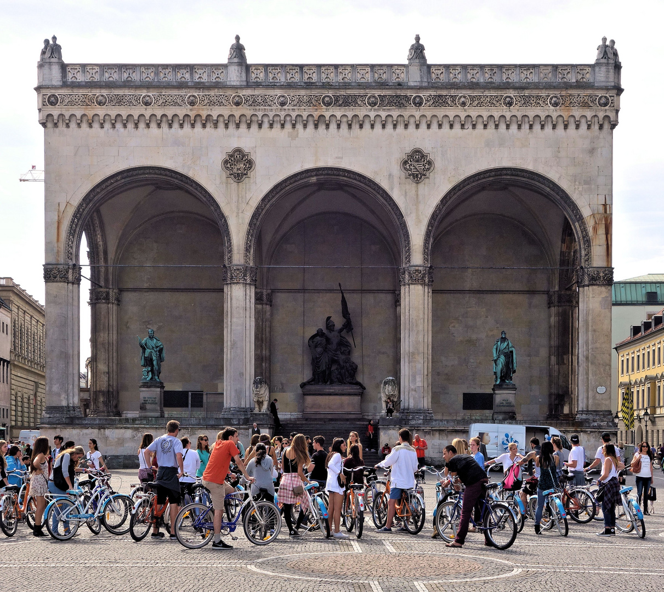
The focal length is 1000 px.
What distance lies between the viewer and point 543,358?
135ft

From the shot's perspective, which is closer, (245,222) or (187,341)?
(245,222)

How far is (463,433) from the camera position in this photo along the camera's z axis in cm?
3369

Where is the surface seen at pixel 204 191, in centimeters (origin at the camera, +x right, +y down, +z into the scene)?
(-447, -366, 3506)

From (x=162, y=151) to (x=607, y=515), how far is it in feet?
75.1

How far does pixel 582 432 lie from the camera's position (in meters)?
33.5

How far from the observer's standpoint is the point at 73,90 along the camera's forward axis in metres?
35.2

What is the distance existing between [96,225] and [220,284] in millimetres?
5568

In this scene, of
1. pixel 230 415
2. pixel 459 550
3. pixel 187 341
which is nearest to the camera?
pixel 459 550

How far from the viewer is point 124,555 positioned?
13930 mm

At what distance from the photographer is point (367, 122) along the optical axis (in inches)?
1380

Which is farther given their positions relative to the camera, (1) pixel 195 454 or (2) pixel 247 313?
(2) pixel 247 313

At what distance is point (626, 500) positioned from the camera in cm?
1708

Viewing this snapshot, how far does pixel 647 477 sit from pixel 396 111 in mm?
18684

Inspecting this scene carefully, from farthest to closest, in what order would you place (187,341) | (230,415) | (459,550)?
1. (187,341)
2. (230,415)
3. (459,550)

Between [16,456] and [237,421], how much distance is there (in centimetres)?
1584

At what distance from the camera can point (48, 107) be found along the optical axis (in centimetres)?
3525

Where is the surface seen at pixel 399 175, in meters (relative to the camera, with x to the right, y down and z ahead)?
(2.36, -4.21, 35.03)

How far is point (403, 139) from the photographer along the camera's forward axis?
3509cm

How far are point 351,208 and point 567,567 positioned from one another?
29060 millimetres

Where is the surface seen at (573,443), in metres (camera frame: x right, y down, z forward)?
(5.04, 3.09, 20.94)

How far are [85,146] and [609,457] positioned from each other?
2395 centimetres

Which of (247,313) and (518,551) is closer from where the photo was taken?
(518,551)
